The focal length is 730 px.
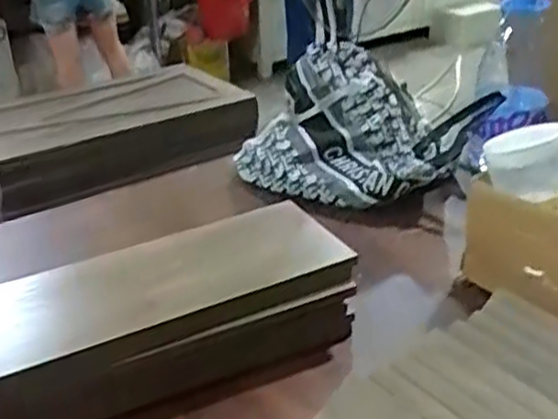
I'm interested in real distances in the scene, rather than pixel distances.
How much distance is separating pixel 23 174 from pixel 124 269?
85.7 cm

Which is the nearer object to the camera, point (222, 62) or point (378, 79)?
point (378, 79)

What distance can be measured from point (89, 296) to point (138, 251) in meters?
0.080

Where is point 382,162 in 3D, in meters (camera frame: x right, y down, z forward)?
(0.127, -0.058, 0.904)

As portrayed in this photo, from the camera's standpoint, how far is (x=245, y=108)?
162.1 cm

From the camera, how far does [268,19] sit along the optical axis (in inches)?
106.69

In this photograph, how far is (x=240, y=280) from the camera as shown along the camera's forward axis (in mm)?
661

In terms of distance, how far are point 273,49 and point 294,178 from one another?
2000 millimetres

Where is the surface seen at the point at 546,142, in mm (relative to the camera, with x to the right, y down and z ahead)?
(254, -63, 701)

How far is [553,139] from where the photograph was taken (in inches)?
27.58

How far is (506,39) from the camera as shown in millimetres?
912

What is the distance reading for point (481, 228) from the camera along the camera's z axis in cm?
75.8

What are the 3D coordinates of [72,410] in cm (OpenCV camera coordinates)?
(-17.5, 17.0, 61.8)

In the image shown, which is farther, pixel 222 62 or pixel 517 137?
pixel 222 62

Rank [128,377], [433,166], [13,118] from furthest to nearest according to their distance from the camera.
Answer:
[13,118], [433,166], [128,377]

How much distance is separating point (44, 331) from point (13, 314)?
0.040 m

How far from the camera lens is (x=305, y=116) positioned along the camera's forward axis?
97.4 cm

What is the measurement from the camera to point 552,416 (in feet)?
1.720

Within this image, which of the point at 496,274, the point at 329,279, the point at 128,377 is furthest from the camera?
the point at 496,274

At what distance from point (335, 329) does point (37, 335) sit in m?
0.280

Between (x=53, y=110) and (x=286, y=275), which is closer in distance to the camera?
(x=286, y=275)

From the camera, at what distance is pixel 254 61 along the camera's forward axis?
2862 mm

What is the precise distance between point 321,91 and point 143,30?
5.603 ft
